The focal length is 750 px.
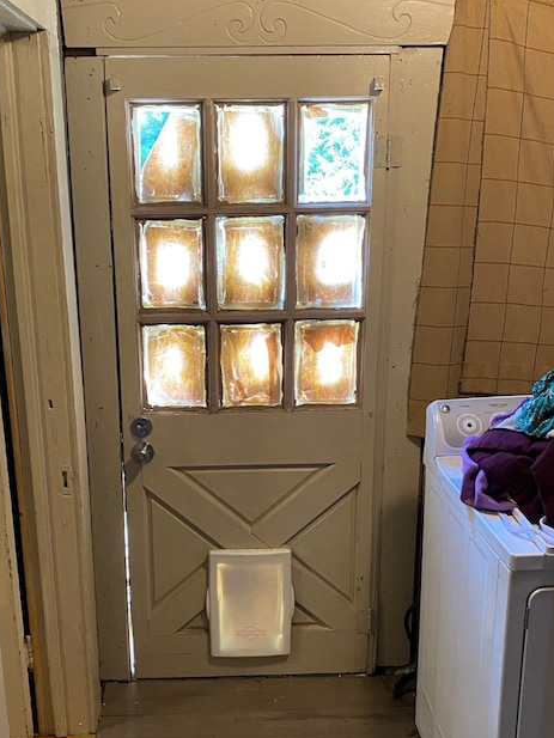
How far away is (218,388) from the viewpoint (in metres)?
2.31

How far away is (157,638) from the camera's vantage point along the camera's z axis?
248 centimetres

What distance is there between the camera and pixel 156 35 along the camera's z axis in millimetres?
2067

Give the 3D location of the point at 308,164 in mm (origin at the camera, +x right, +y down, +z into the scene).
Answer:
(89, -592, 2205)

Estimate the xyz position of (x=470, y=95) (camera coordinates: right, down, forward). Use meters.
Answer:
(0.54, -0.76, 2.15)

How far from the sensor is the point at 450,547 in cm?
196

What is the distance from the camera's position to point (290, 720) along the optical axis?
2334mm

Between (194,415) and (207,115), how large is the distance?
88 centimetres

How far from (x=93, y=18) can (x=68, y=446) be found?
1.17 m

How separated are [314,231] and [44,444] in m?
0.99

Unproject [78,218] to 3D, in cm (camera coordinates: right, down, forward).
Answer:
(-57, -43, 215)

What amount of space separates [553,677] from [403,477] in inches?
35.0

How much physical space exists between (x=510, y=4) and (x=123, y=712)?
2.39m

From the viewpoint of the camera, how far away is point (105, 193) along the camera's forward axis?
7.06 feet

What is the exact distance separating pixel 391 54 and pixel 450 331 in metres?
0.80

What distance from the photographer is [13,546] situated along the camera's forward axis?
2069 mm

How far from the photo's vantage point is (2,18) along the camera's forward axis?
1.66 meters

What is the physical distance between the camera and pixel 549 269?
7.40 feet
